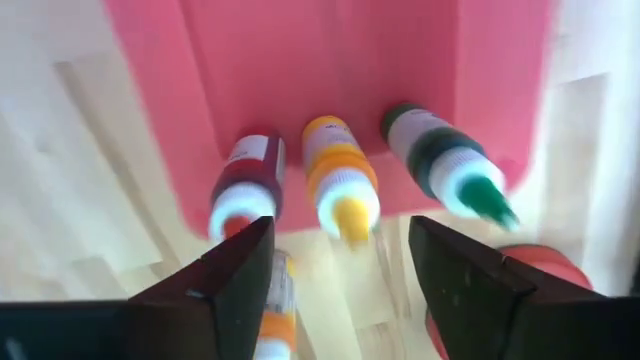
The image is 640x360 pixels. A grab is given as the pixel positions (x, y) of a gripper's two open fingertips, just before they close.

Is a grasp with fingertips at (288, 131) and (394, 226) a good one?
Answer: Yes

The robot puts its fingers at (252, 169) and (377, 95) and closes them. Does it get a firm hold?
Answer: No

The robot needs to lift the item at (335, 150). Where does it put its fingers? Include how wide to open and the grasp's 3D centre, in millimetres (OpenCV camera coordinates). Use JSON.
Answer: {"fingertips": [[286, 201], [396, 165]], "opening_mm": 55, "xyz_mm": [11, 1, 156]}

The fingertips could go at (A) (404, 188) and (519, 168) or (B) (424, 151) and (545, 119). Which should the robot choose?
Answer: A

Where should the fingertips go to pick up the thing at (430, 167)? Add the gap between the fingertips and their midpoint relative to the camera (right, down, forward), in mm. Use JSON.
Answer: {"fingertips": [[400, 184], [524, 162]], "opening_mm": 59, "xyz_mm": [66, -3, 149]}

